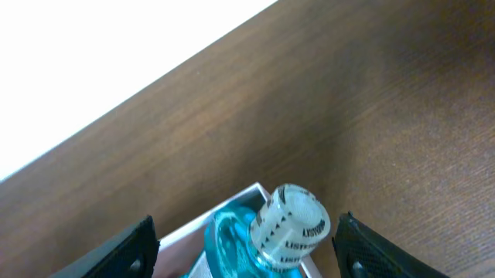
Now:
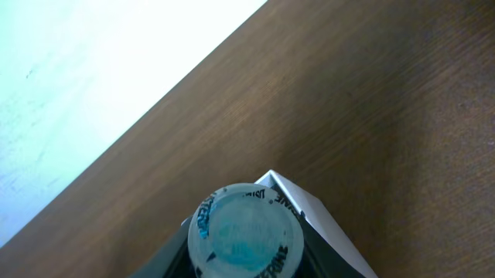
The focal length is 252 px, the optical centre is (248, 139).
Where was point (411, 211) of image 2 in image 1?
[339, 212]
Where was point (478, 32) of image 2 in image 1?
[392, 83]
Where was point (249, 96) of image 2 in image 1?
[215, 108]
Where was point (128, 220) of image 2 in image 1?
[79, 217]
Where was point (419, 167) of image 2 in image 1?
[347, 179]
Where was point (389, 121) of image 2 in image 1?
[328, 142]
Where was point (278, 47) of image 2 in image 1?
[245, 69]
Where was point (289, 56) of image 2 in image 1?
[254, 78]
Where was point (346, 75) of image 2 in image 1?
[299, 101]
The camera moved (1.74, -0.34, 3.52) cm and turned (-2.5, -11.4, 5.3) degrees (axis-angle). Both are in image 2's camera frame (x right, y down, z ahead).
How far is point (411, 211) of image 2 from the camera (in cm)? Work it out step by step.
In image 1: (339, 212)
Lens distortion: small
With the camera's turn undone = (339, 212) rotated by (2.5, 11.4, -5.3) degrees = (406, 195)
Shift in y = 195 - 211 = -16 px
Pixels from centre = 195 - 139 = 56 px
Depth = (focal length * move down - pixels from centre * move ahead) / shift = (252 * (-0.34) - 56 * 3.52) / (-16) = (-85.68 - 197.12) / (-16) = -282.8 / (-16) = 17.7 cm
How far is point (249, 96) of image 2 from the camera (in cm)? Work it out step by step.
In image 1: (215, 108)
Lens distortion: small
With the camera's turn undone = (215, 108) rotated by (2.5, 11.4, -5.3) degrees = (262, 98)
Shift in x = 262 - 249 = 13 px
Pixels from centre = 262 - 248 = 14 px
Depth = (focal length * move right - pixels from centre * move ahead) / shift = (252 * 1.74 - 14 * 3.52) / 13 = (438.48 - 49.28) / 13 = 389.2 / 13 = 29.9 cm
